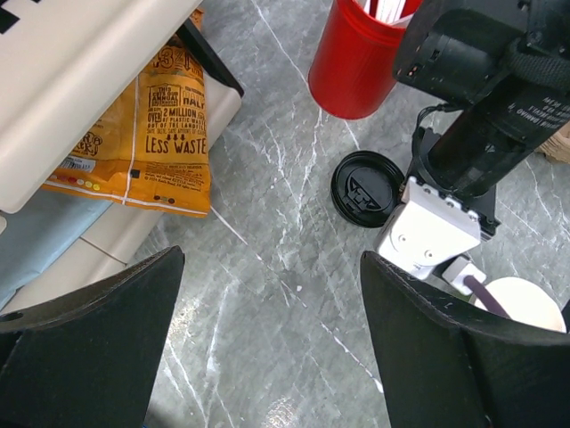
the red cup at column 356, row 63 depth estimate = 0.361 meters.
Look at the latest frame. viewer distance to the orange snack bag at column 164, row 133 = 0.352 meters.
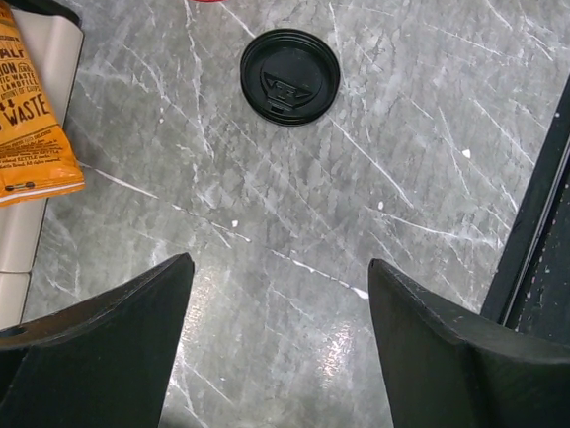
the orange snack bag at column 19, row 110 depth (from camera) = 0.310 meters.
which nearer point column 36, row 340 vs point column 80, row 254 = Point column 36, row 340.
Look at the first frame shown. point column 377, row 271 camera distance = 0.123 meters.
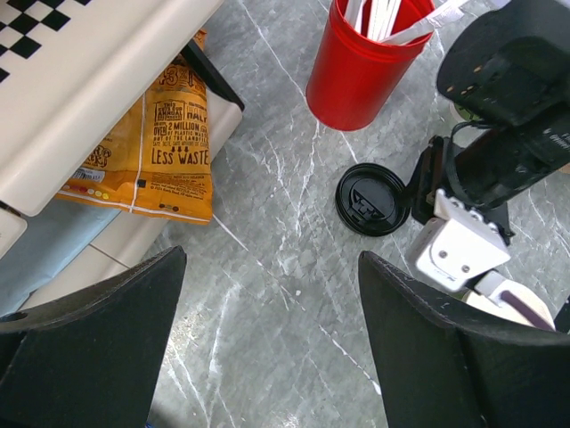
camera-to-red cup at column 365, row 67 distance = 0.362 meters.
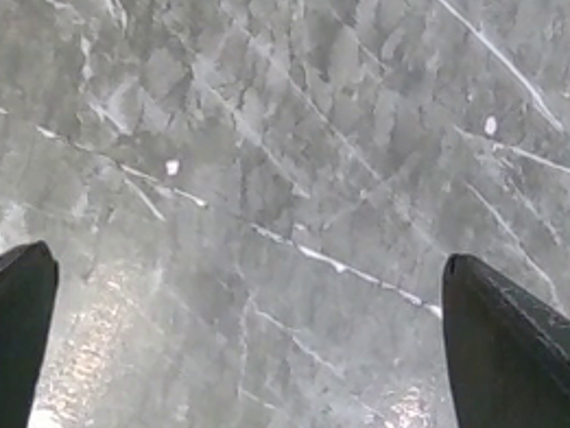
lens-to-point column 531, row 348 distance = 0.101 meters.
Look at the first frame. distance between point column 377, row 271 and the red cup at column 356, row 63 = 0.301 meters.
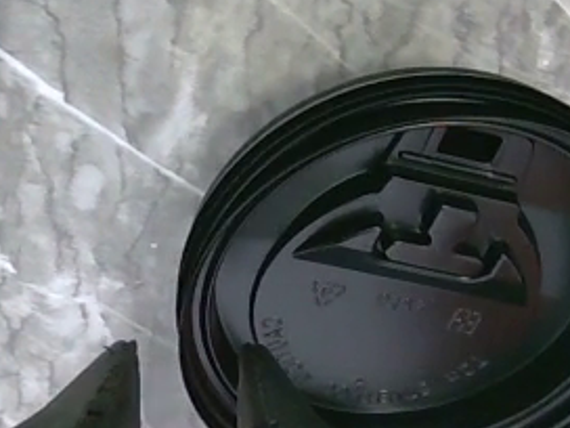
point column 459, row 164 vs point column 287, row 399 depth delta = 0.042 meters.
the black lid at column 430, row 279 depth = 0.167 meters.
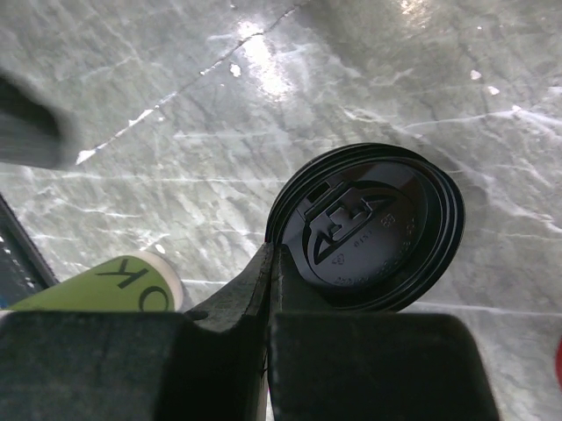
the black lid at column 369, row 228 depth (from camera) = 0.167 meters.
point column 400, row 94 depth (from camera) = 0.169 meters.
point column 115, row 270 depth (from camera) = 0.229 meters.
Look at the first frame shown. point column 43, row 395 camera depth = 0.066 meters.
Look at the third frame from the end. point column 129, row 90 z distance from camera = 0.373 meters.
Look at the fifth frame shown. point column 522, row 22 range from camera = 0.166 meters.
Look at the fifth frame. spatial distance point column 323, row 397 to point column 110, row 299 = 0.052 meters.
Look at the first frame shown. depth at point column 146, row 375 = 0.113 meters.
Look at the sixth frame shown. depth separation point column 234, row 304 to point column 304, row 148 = 0.113 meters.
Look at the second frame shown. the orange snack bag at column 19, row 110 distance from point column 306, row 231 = 0.258 meters.
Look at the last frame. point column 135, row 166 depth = 0.240 meters.
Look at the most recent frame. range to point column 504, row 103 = 0.156 meters.
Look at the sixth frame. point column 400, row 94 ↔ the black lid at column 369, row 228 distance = 0.068 meters.
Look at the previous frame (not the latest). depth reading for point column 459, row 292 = 0.169 meters.
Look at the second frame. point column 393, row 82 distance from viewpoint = 0.394 meters.
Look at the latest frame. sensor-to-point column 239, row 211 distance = 0.225 meters.
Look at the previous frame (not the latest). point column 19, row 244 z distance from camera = 0.172 meters.
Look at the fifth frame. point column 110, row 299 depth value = 0.180 meters.
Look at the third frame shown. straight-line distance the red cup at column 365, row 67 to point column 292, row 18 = 0.223 meters.
